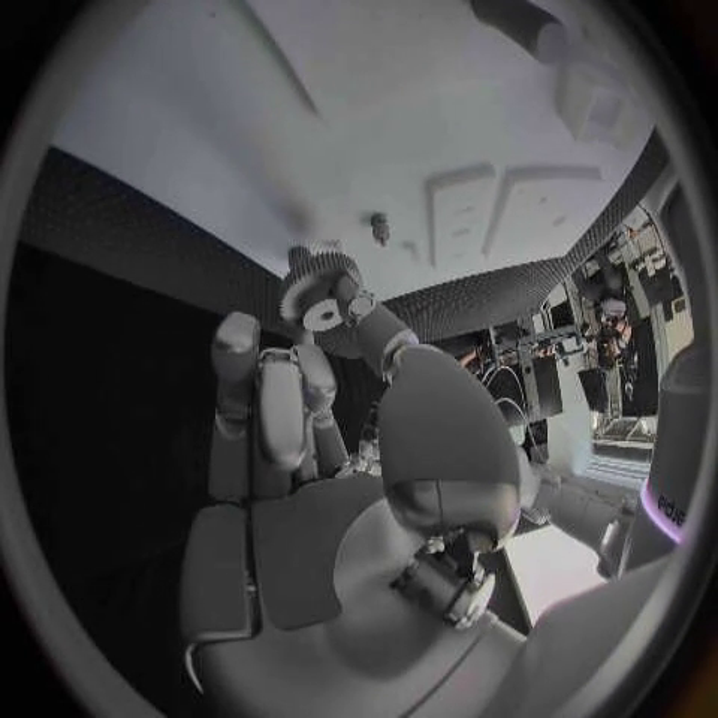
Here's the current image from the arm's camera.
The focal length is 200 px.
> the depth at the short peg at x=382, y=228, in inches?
5.7 in
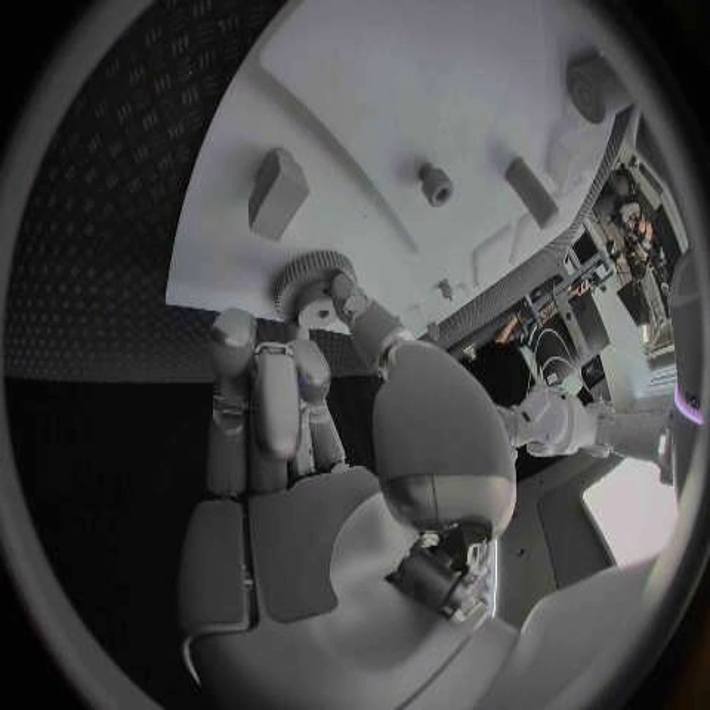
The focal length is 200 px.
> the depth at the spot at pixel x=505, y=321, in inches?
44.9 in
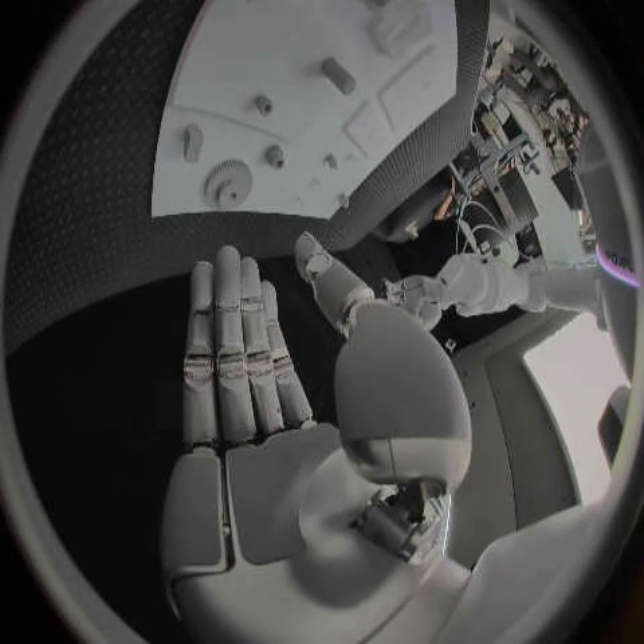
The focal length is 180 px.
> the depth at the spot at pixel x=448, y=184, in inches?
37.1 in
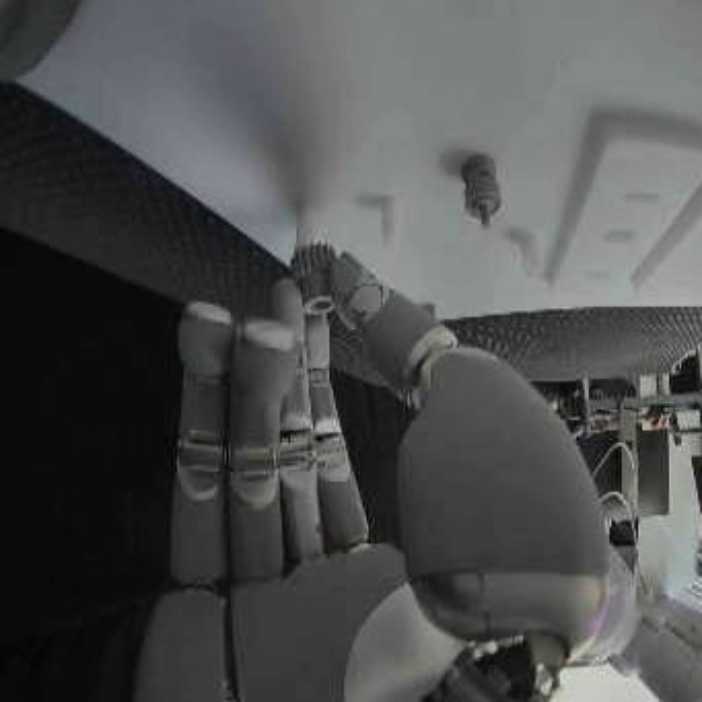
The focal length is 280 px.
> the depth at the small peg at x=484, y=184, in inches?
3.5 in
